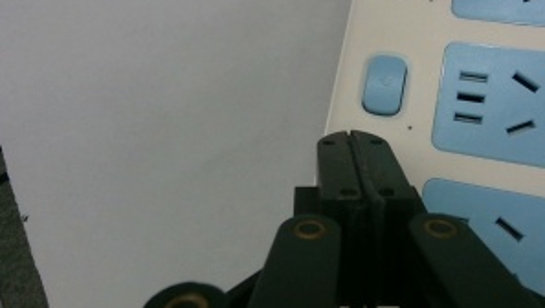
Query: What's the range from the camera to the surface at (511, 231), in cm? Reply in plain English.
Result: In camera coordinates, the surface at (511, 231) has a depth of 10.0 centimetres.
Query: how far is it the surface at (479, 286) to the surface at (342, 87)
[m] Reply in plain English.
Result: Measured in 3D, the distance from the surface at (479, 286) to the surface at (342, 87) is 0.077 metres.
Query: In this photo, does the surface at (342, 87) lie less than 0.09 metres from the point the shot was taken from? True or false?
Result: false
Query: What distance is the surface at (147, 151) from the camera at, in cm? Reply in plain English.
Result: Looking through the camera, the surface at (147, 151) is about 17.0 centimetres away.
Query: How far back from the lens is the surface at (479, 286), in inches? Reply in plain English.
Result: The surface at (479, 286) is at a depth of 2.2 inches.
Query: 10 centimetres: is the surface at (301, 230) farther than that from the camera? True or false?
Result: false
